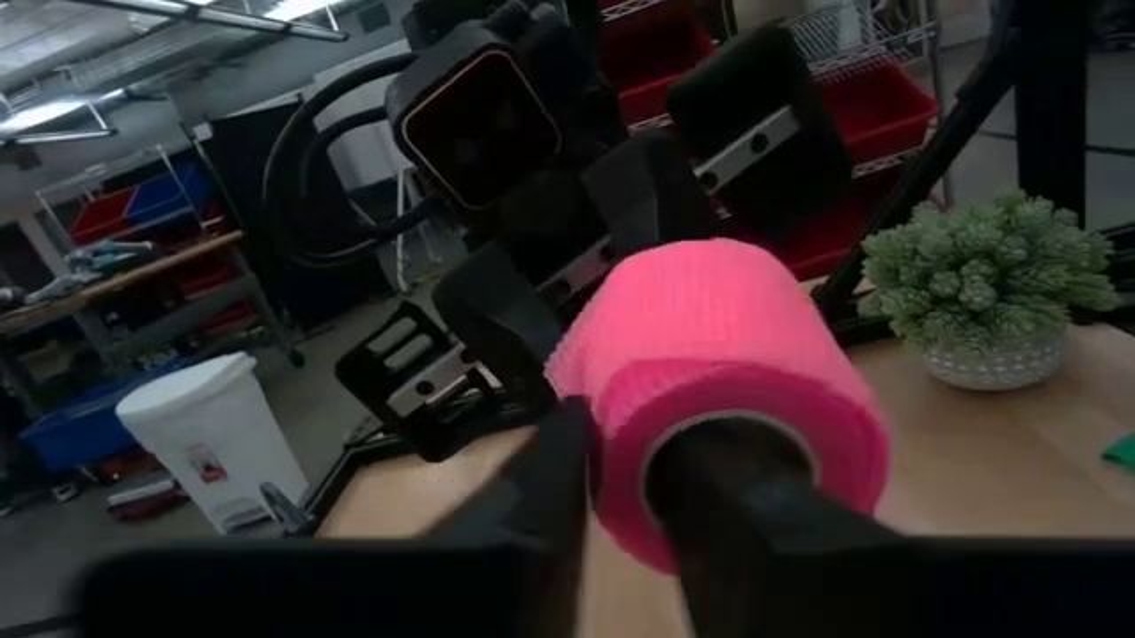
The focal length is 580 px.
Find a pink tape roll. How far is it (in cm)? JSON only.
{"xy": [699, 339], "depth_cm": 9.6}
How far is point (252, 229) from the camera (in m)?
3.978
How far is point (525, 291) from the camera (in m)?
0.176
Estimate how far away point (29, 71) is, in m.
4.004
